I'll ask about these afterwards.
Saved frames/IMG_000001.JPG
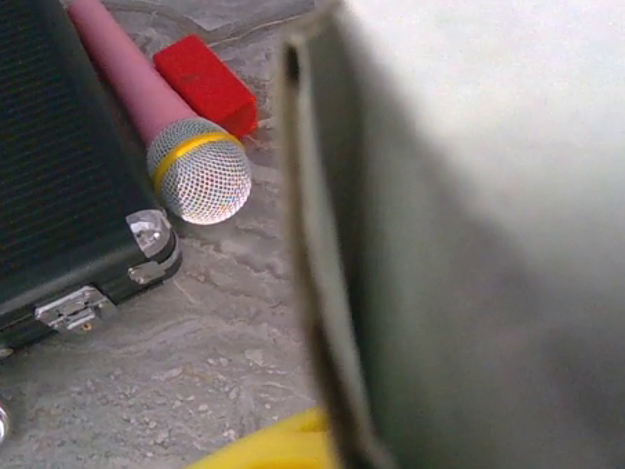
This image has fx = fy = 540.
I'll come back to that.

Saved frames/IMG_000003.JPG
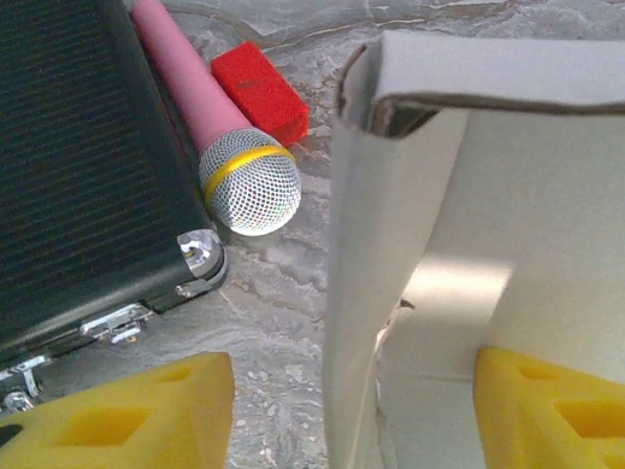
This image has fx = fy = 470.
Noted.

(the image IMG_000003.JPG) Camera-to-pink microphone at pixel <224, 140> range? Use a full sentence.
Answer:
Relative to the camera, the pink microphone at pixel <224, 140> sits at a depth of 9.4 inches.
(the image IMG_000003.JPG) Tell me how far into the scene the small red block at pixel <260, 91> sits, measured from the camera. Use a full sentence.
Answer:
Measured from the camera, the small red block at pixel <260, 91> is 10.7 inches away.
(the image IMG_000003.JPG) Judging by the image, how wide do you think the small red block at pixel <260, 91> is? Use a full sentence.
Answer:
A grasp on the small red block at pixel <260, 91> requires a jaw opening of about 1.3 inches.
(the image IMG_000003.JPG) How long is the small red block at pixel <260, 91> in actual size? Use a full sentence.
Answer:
Based on the photo, the length of the small red block at pixel <260, 91> is estimated at 2.7 inches.
